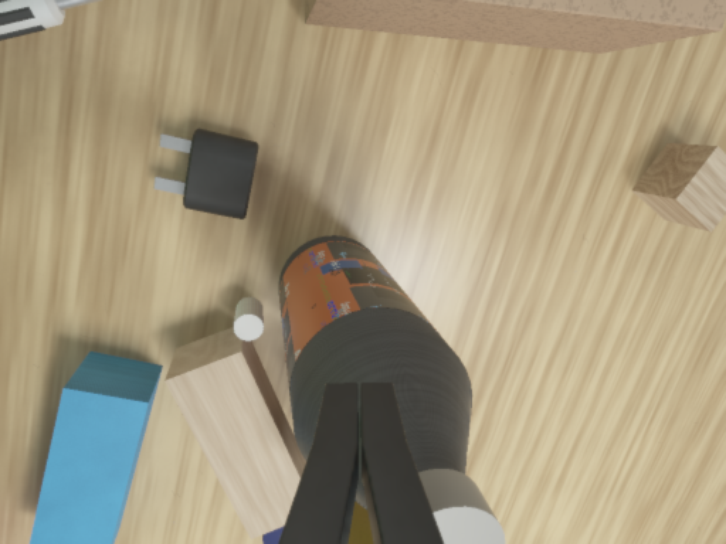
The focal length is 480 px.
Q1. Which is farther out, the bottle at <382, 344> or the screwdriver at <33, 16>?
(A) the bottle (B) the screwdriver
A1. B

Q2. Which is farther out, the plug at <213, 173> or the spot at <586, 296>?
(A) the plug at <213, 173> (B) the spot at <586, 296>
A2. B

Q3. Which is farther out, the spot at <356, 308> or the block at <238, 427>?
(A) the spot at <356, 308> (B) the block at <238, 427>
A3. B

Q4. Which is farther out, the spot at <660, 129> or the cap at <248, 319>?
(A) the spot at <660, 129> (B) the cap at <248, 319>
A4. A

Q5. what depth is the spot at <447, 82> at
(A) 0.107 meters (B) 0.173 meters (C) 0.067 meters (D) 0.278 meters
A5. D

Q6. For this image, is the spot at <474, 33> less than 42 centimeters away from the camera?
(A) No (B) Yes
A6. B

